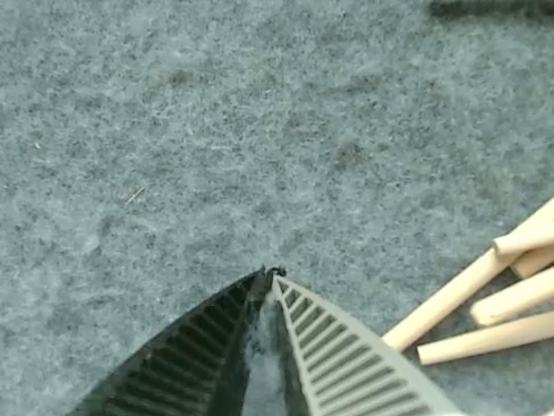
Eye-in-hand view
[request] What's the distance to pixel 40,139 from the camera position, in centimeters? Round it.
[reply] ~14 centimeters.
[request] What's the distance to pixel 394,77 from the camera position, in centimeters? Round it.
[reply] ~13 centimeters.
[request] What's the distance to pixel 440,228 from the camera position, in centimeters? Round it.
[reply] ~13 centimeters.
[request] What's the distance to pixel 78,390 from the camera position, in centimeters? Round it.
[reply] ~14 centimeters.
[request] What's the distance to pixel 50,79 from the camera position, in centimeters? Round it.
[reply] ~14 centimeters.
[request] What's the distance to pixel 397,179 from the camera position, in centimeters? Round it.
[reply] ~13 centimeters.
